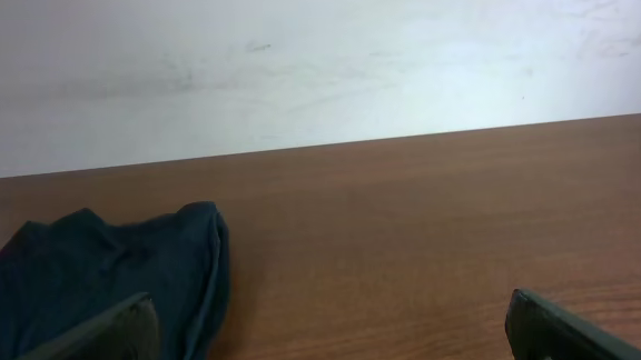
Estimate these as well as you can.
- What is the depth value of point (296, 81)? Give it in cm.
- 59 cm
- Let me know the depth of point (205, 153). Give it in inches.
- 25 in
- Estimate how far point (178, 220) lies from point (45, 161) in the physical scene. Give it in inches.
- 16 in
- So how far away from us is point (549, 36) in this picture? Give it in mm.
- 586 mm
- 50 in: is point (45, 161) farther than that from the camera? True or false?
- false
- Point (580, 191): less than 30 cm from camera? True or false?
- false
